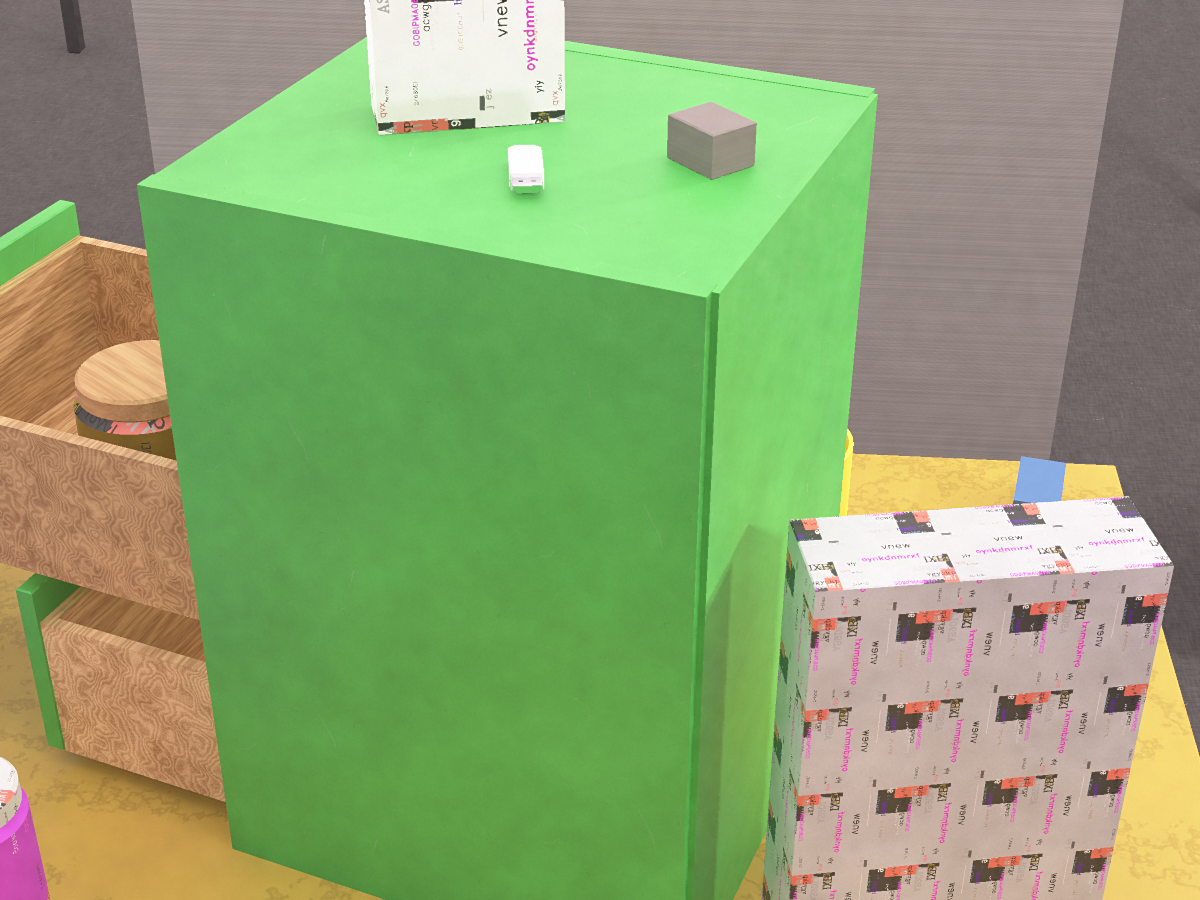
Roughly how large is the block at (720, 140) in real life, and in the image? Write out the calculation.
Actual size ≈ 4.4 cm
Endpoints: (667, 138), (755, 142)
Size in the image = √((755 - 667)² + (142 - 138)²) = 88 px
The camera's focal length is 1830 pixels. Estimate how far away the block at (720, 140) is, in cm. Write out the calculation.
Distance = focal length × actual size / size in the image = 1830 × 4.4 / 88 = 91.5 cm
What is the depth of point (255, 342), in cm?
90.2
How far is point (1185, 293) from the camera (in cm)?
333.9
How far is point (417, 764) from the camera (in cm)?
101.2
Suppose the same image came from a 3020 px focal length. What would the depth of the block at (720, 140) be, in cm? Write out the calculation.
Distance = focal length × actual size / size in the image = 3020 × 4.4 / 88 = 151.0 cm
